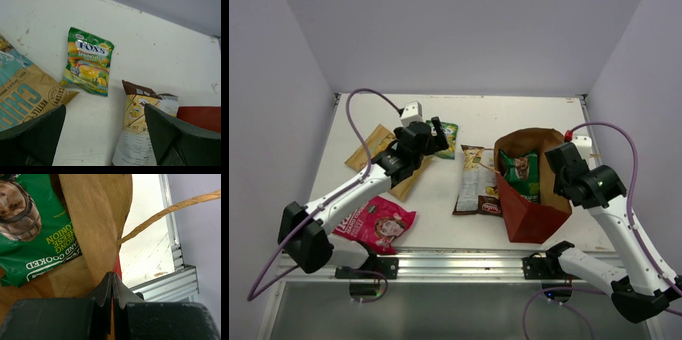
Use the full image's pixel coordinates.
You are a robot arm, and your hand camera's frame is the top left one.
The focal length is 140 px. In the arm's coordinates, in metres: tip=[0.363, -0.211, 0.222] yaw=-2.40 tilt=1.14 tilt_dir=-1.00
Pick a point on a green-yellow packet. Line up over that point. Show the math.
Green-yellow packet: at (87, 65)
Where the gripper would land: (79, 114)
Gap right in the picture ~ 0.009 m
Gap up in the picture ~ 0.123 m
Picture right, in the arm's axes = (cos(yaw), sin(yaw)) = (cos(-2.40), sin(-2.40)) = (-0.737, -0.675)
Picture up, in the arm's axes = (-sin(yaw), cos(yaw)) = (0.675, -0.737)
Move = gap right * picture right + gap up * picture up = 0.009 * (-0.737, -0.675) + 0.123 * (0.675, -0.737) = (0.076, -0.097) m
Target = tip + move = (0.363, -0.211) + (0.076, -0.097) = (0.439, -0.308) m
Length of the move = sqrt(0.076**2 + (-0.097)**2) = 0.123 m
Lined up already (within 0.02 m)? 0.123 >= 0.02, so no
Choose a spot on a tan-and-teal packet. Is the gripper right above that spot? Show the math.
Tan-and-teal packet: at (24, 100)
Where the gripper would land: (79, 114)
Gap right in the picture ~ -0.117 m
Gap up in the picture ~ 0.025 m
Picture right, in the arm's axes = (cos(yaw), sin(yaw)) = (cos(-2.40), sin(-2.40)) = (-0.737, -0.675)
Picture up, in the arm's axes = (-sin(yaw), cos(yaw)) = (0.675, -0.737)
Move = gap right * picture right + gap up * picture up = -0.117 * (-0.737, -0.675) + 0.025 * (0.675, -0.737) = (0.103, 0.061) m
Target = tip + move = (0.363, -0.211) + (0.103, 0.061) = (0.466, -0.150) m
Length of the move = sqrt(0.103**2 + 0.061**2) = 0.120 m
Lined up (within 0.02 m)? 0.120 >= 0.02, so no
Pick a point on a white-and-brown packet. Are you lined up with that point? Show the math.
White-and-brown packet: at (138, 114)
Where the gripper would land: (79, 114)
Gap right in the picture ~ 0.118 m
Gap up in the picture ~ -0.001 m
Picture right, in the arm's axes = (cos(yaw), sin(yaw)) = (cos(-2.40), sin(-2.40)) = (-0.737, -0.675)
Picture up, in the arm's axes = (-sin(yaw), cos(yaw)) = (0.675, -0.737)
Move = gap right * picture right + gap up * picture up = 0.118 * (-0.737, -0.675) + (-0.001) * (0.675, -0.737) = (-0.088, -0.079) m
Target = tip + move = (0.363, -0.211) + (-0.088, -0.079) = (0.275, -0.290) m
Length of the move = sqrt((-0.088)**2 + (-0.079)**2) = 0.118 m
Lined up (within 0.02 m)? 0.118 >= 0.02, so no
